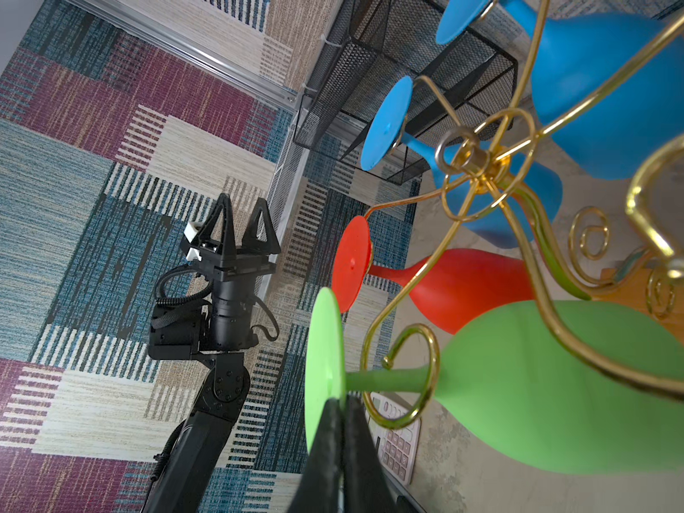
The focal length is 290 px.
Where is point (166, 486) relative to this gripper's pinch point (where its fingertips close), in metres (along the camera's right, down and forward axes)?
(-0.193, 0.189, 0.226)

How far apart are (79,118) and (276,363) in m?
0.66

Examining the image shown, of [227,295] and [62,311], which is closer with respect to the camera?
[227,295]

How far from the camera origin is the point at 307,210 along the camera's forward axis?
77.6 cm

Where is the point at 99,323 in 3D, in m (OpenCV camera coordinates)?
(-0.492, 0.127, 0.587)

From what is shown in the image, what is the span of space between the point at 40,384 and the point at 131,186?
39.4cm

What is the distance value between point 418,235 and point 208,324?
54.9 centimetres

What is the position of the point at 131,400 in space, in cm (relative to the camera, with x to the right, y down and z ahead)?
(-43.5, 27.8, 59.7)

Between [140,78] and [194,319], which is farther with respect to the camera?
[140,78]

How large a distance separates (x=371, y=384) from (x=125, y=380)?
689 mm

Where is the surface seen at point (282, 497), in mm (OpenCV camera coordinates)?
(-142, 540, 698)

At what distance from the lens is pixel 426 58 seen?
562mm

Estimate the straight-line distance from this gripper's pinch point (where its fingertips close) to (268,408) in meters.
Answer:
0.70

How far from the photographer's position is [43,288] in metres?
0.56

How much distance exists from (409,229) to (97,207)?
0.78 m

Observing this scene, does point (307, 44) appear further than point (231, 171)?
No

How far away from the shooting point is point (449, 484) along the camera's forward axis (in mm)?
478

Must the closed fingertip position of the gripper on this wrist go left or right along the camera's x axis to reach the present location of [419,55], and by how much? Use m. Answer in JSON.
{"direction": "right", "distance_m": 0.152}

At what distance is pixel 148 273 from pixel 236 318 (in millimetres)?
349

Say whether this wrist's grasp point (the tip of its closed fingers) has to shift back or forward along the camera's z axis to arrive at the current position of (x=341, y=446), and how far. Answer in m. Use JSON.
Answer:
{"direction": "back", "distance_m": 0.020}

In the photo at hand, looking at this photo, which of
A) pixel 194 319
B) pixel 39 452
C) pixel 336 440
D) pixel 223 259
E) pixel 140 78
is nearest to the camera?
pixel 336 440

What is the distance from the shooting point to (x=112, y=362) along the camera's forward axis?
59.0 cm

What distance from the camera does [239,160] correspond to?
718mm

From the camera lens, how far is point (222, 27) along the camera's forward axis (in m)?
0.60

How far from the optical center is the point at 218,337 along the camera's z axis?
406 mm

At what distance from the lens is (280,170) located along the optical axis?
703 millimetres

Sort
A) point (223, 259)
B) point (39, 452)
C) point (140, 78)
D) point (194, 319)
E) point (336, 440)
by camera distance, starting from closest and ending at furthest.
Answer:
point (336, 440), point (223, 259), point (194, 319), point (39, 452), point (140, 78)
